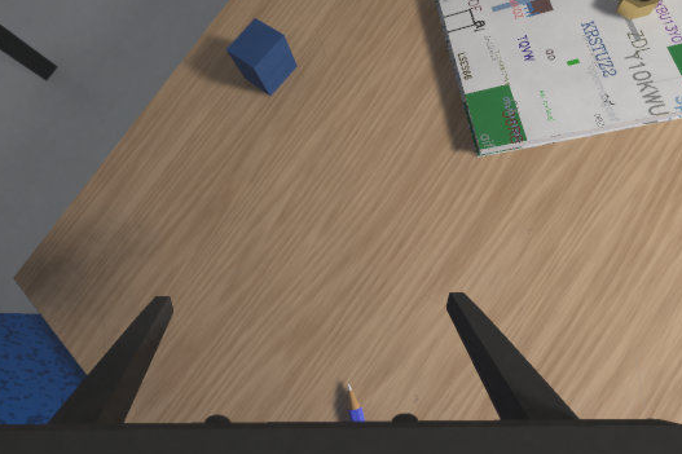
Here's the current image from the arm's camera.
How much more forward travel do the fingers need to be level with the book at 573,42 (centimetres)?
18.9 cm
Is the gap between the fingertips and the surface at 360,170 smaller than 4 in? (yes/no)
No
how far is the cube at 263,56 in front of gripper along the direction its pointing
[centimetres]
22.9 cm
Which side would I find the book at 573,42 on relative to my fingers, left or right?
Right
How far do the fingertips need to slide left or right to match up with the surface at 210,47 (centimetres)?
Left: 10.1 cm
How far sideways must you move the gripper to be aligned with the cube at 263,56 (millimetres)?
Left: 36 mm
